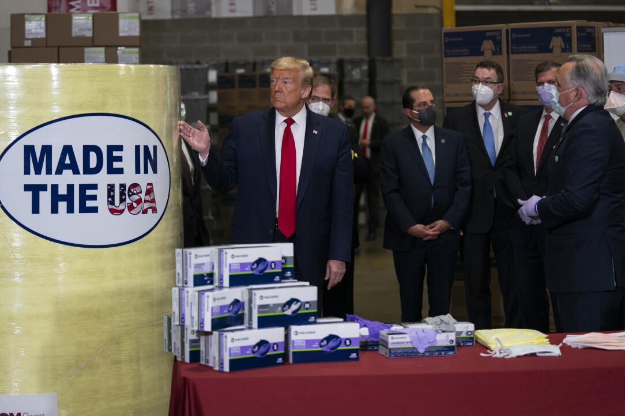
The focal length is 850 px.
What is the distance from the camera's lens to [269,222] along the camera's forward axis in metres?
3.62

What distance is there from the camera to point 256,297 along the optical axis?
2521 mm

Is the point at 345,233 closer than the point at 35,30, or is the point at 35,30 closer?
the point at 345,233

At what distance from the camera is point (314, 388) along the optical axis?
2.47 meters

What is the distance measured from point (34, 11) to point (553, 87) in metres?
4.77

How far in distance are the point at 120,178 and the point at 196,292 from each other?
49 cm

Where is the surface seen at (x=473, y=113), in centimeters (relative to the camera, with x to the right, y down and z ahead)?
(96, -57, 513)

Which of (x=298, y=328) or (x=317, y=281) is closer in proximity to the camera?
(x=298, y=328)

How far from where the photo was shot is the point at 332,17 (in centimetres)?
1169

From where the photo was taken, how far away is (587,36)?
18.5ft

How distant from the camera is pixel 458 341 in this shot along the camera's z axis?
280 cm

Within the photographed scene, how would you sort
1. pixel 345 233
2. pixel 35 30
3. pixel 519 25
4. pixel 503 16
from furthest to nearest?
pixel 503 16 > pixel 35 30 > pixel 519 25 > pixel 345 233

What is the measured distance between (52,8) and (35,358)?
17.4 ft

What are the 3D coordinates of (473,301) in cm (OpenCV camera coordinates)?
(95, 55, 504)

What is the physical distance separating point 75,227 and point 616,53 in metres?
4.08

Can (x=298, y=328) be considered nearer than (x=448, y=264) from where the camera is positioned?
Yes

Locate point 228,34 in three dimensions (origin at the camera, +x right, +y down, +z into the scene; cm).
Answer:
(-115, -237, 1164)

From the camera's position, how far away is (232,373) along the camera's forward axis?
8.10 feet

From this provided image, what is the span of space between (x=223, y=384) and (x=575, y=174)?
1643 millimetres

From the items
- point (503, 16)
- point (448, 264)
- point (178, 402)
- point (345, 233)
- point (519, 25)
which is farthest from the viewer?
point (503, 16)

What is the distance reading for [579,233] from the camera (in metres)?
3.37

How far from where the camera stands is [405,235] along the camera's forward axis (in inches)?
186

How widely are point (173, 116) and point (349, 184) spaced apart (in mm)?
1012
